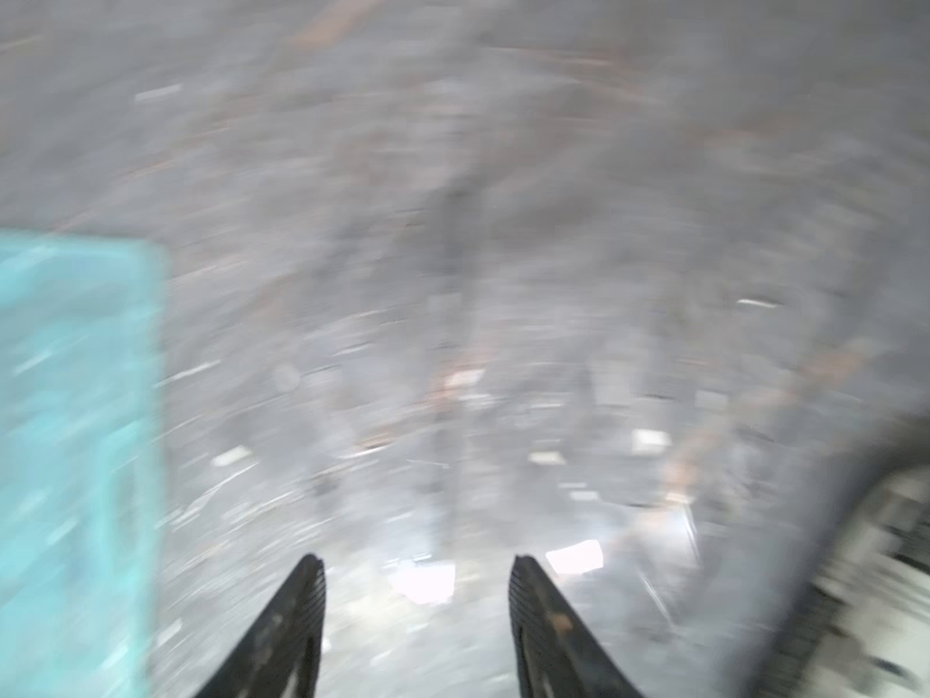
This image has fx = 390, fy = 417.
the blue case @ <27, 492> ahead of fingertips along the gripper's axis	10 centimetres
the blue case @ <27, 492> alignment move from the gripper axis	23 centimetres left; 8 centimetres down
